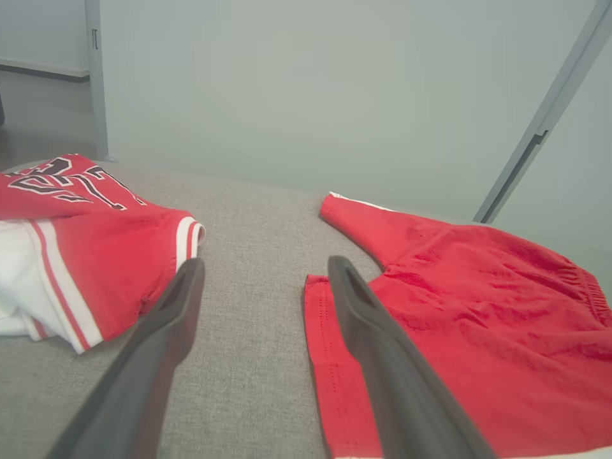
1. What's the spatial distance between the spot at pixel (501, 366) and the spot at pixel (330, 374)?
Options: 2.6 inches | 5.4 inches
5.4 inches
2. Quick check: how far is the spot at pixel (482, 82) from the spot at pixel (168, 162)?
Options: 6.4 inches | 13.3 inches | 27.8 inches
27.8 inches
3. Compute the depth of the spot at pixel (482, 82) in camera coordinates.
Options: 27.3 inches | 18.2 inches
27.3 inches
4. At what distance from the camera does the spot at pixel (168, 162) appear?
Options: 54.6 inches | 26.8 inches
26.8 inches
5. How far is the spot at pixel (273, 370) from where the picture was taken?
Options: 12.4 inches | 8.2 inches
8.2 inches
6. How far are the spot at pixel (273, 370) and the spot at pixel (326, 178) from each other?
Options: 23.5 inches | 14.7 inches | 37.7 inches
23.5 inches
7. Please report the distance between the lens and the spot at pixel (330, 374).
Options: 8.3 inches | 4.7 inches
8.3 inches
